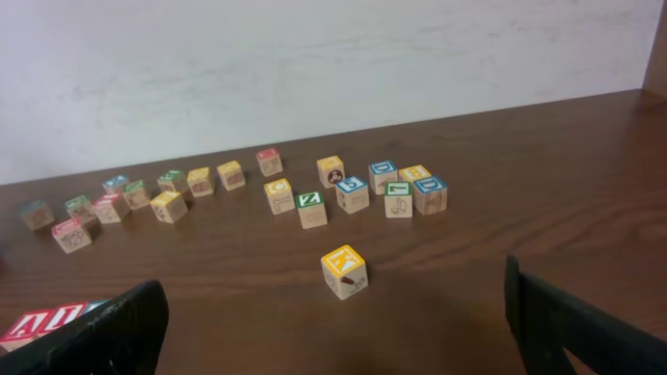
Question: To give the cube at (350, 188) more sideways clearance from the red-lettered block at (22, 333), which way should the cube at (350, 188) be slid in the image, left or right?
Answer: right

Question: If the image were rotated 180 degrees, which side of the cube at (350, 188) would the red-lettered block at (22, 333) be on, right or left?
Answer: right

